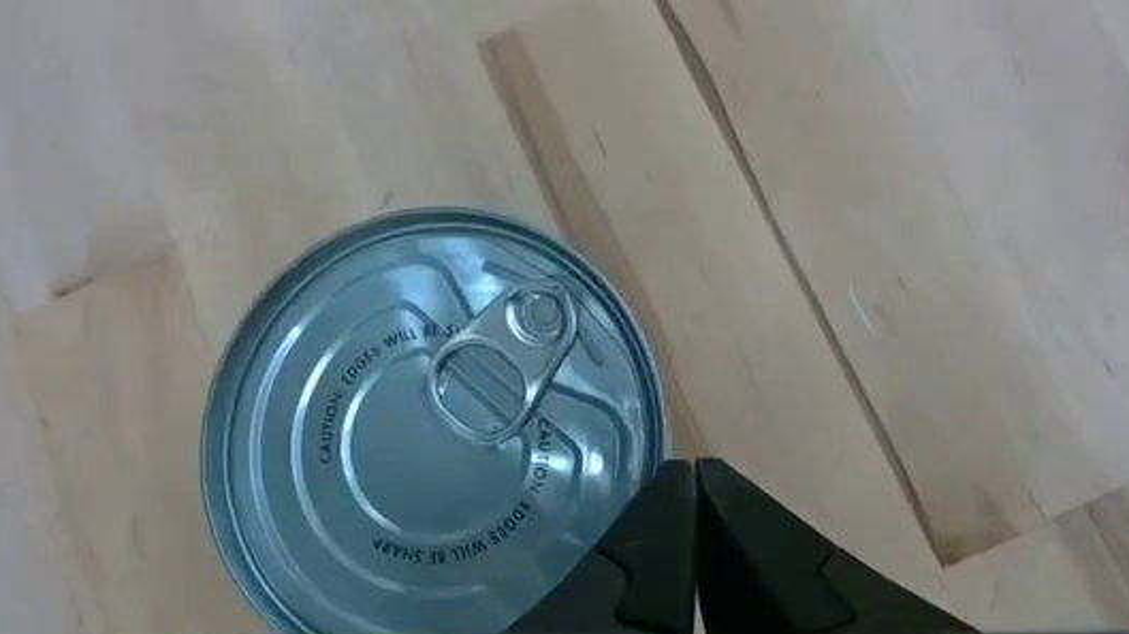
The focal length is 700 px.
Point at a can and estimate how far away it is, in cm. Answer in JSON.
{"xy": [436, 425], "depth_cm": 13.0}
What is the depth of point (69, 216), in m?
0.17
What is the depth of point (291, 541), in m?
0.13
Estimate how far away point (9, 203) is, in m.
0.17
